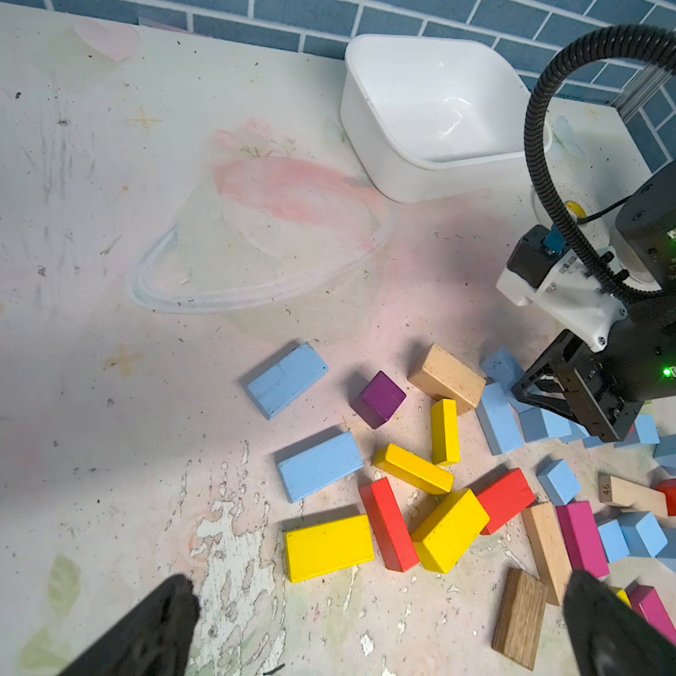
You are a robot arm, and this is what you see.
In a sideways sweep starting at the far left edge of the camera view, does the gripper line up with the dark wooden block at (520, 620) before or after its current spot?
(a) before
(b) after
(b)
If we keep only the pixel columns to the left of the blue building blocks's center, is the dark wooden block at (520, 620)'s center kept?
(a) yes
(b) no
(b)
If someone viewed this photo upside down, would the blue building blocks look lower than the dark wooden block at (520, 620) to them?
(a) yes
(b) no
(a)
